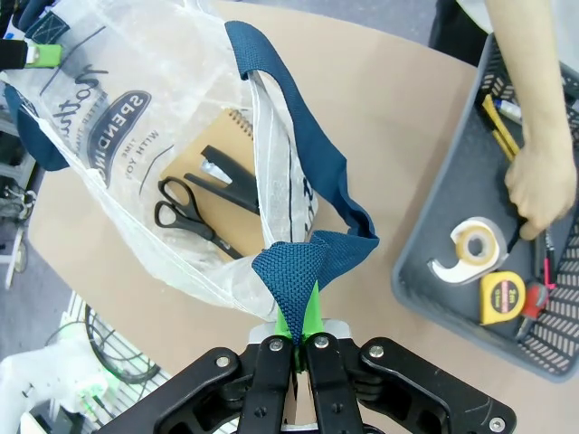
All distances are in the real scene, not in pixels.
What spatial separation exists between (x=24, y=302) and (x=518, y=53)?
117.65 inches

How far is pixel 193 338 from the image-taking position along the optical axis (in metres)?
0.446

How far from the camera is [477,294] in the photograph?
1.170ft

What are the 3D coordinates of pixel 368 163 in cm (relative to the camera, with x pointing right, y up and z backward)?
(10.2, 7.9, -41.3)

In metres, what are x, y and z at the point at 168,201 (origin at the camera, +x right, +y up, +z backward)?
(-0.174, 0.033, -0.446)

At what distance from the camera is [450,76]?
395 mm

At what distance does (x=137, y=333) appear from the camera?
473 millimetres

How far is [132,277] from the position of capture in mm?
485

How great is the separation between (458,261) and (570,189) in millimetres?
166

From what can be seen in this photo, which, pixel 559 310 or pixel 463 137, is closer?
pixel 559 310

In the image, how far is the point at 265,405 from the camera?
0.248 ft

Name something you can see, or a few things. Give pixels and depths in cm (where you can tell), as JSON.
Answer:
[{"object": "tape roll", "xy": [470, 245], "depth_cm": 35.7}, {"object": "black stapler", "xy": [231, 176]}, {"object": "yellow tape measure", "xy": [502, 293], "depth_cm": 33.1}]

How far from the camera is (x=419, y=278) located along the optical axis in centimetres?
37.8

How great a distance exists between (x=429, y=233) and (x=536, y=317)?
182mm

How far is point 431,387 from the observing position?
0.077 metres

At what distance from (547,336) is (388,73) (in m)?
0.407

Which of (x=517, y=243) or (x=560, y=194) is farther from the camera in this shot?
(x=517, y=243)

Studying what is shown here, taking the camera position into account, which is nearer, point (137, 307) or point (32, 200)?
point (137, 307)
